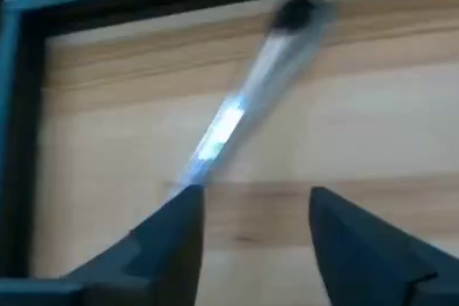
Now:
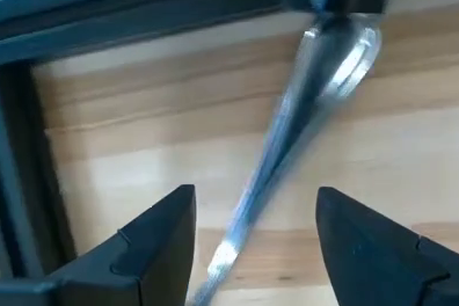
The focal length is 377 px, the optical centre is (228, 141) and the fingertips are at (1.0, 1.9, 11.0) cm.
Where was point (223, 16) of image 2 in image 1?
out of view
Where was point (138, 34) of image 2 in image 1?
[139, 0]
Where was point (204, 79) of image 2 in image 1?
[188, 47]
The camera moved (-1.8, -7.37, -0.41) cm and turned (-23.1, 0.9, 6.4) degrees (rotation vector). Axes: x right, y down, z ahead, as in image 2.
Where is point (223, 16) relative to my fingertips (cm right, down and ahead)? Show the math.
Match in image 1: out of view, so can't triangulate
Depth ≈ 11.7 cm
Right of the camera = (x − centre x) × depth ÷ focal length = (223 − 228) × 11.7 ÷ 377 = -0.2 cm
Down from the camera = (y − centre y) × depth ÷ focal length = (16 − 141) × 11.7 ÷ 377 = -3.9 cm
From the fingertips = (right, down, depth) − fingertips = (-0.2, -3.9, 11.7) − (1.0, 1.9, 11.0) = (-1.2, -5.8, 0.7) cm
Would the fingertips close on that exact spot? no
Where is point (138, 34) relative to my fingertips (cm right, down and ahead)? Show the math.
Match in image 1: (139, 0)
Lens distortion: small
Without the rotation = (139, 0) rotated by (23.1, -0.9, -6.4) degrees = (76, -203)
Disparity in y = -203 − 34 = -237 px
Pixels from centre = -203 − 141 = -344 px
Depth = (focal length × move down − pixels from centre × move ahead) ÷ disparity = (377 × (-7.37) − (-344) × (-0.41)) ÷ (-237) = (-2778.49 − 141.04) ÷ (-237) = -2919.53 ÷ (-237) = 12.3 cm
Right of the camera = (x − centre x) × depth ÷ focal length = (138 − 228) × 12.3 ÷ 377 = -2.9 cm
Down from the camera = (y − centre y) × depth ÷ focal length = (34 − 141) × 12.3 ÷ 377 = -3.5 cm
From the fingertips = (right, down, depth) − fingertips = (-2.9, -3.5, 12.3) − (1.0, 1.9, 11.0) = (-3.9, -5.4, 1.3) cm
Would the fingertips close on that exact spot? no
